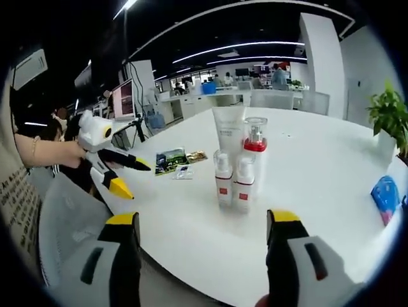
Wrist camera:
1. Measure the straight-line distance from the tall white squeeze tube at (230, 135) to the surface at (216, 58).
roughly 600 centimeters
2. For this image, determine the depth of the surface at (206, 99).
roughly 266 centimeters
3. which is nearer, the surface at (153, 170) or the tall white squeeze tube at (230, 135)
the tall white squeeze tube at (230, 135)
